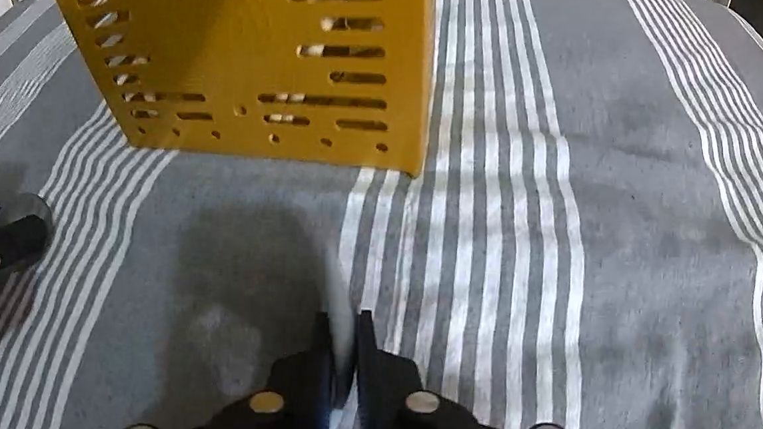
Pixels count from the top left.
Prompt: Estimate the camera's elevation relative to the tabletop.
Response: 12.7 cm.

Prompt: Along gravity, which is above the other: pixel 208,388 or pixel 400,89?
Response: Pixel 400,89.

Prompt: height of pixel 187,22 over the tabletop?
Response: 6.5 cm.

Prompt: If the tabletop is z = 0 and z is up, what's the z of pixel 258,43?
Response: 5.5 cm.

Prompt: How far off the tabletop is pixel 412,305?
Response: 0.0 cm.

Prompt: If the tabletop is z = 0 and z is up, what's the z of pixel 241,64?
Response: 4.6 cm.

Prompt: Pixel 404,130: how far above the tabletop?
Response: 1.9 cm.

